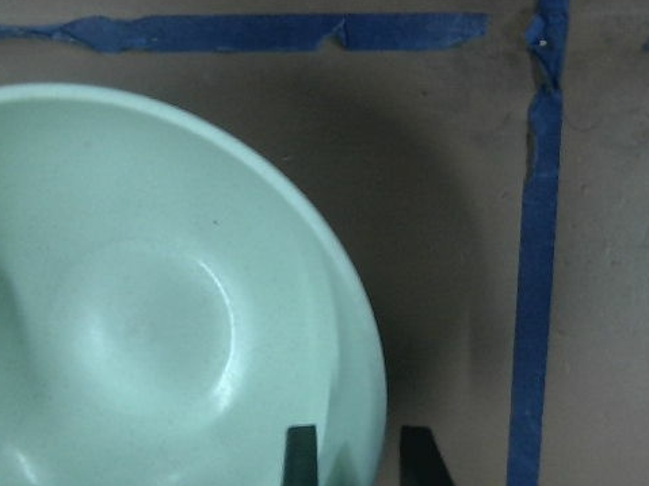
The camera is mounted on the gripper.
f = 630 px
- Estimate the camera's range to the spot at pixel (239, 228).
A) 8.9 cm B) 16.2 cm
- B) 16.2 cm
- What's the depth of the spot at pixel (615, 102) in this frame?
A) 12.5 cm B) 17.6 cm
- B) 17.6 cm
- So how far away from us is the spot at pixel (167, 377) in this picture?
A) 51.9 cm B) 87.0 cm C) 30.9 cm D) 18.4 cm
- D) 18.4 cm
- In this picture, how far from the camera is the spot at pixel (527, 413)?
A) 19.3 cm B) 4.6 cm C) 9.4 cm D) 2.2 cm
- A) 19.3 cm
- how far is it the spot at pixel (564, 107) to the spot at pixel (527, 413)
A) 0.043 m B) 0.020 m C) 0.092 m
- C) 0.092 m
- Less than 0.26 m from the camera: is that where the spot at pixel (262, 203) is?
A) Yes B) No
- A) Yes
